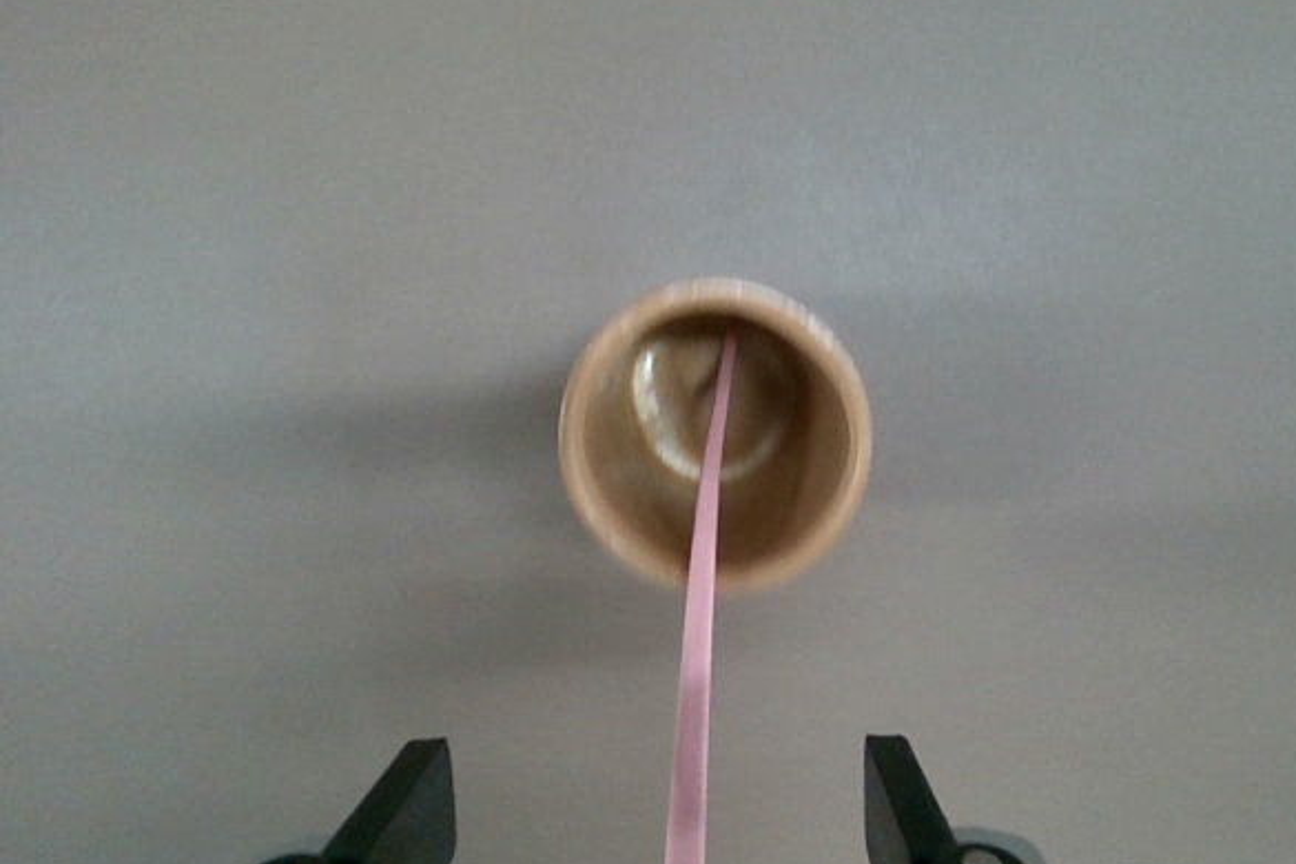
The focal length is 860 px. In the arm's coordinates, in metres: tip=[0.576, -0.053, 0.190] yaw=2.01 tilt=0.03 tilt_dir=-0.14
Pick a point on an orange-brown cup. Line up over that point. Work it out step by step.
Orange-brown cup: pixel (636, 399)
Going straight down, the gripper lands at: (664, 717)
Gap right in the picture ≈ -0.021 m
Gap up in the picture ≈ 0.055 m
Picture right, in the arm's axes = (cos(yaw), sin(yaw)) = (cos(2.01), sin(2.01)) = (-0.425, 0.905)
Picture up, in the arm's axes = (-sin(yaw), cos(yaw)) = (-0.905, -0.425)
Move = gap right × picture right + gap up × picture up = -0.021 × (-0.425, 0.905) + 0.055 × (-0.905, -0.425) = (-0.041, -0.042) m
Target = tip + move = (0.576, -0.053) + (-0.041, -0.042) = (0.535, -0.095) m
Distance to move = √((-0.041)² + (-0.042)²) = 0.059 m
Lined up already (within 0.02 m)? 0.059 ≥ 0.02, so no
